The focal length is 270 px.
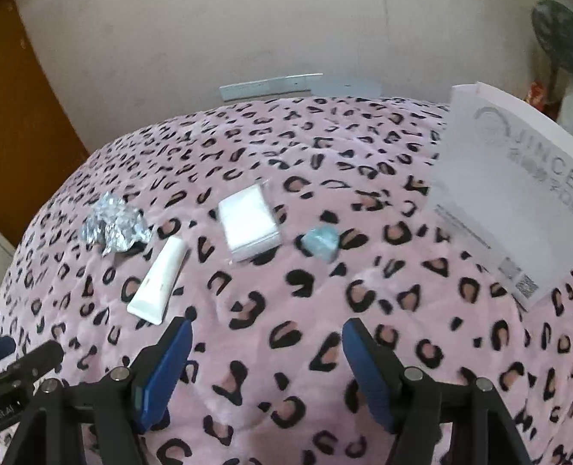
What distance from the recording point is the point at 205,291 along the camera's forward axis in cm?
27.3

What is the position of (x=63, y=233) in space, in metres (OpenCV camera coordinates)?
(-0.423, -0.007, 0.373)

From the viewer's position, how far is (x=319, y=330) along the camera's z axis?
22.6 centimetres

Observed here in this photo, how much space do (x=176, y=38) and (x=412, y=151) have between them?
3.953 feet

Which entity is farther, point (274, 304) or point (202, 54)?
point (202, 54)

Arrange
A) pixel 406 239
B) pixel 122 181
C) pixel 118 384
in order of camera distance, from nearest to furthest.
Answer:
pixel 118 384 → pixel 406 239 → pixel 122 181

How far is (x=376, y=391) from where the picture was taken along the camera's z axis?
0.232 feet

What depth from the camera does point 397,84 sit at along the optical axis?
104.0cm

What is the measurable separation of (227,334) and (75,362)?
216 mm

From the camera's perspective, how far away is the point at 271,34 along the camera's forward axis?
36.77 inches

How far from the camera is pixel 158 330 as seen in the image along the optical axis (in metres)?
0.246

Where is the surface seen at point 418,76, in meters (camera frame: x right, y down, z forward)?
(0.638, -0.743, 0.982)

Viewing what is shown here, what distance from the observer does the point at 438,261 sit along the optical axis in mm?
255

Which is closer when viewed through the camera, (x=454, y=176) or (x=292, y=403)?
(x=292, y=403)

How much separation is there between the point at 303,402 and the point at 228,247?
0.573 feet

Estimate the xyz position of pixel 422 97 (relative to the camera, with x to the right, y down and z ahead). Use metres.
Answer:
(0.681, -0.671, 1.056)

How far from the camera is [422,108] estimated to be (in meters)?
0.508

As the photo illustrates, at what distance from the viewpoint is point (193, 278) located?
0.285 m

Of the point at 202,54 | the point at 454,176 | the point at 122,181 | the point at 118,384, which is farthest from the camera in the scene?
the point at 202,54

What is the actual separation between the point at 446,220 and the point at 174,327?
1.004 feet

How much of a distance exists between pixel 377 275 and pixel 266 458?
207mm

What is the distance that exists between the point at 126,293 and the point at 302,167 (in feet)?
0.979

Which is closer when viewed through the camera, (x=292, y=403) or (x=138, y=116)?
(x=292, y=403)
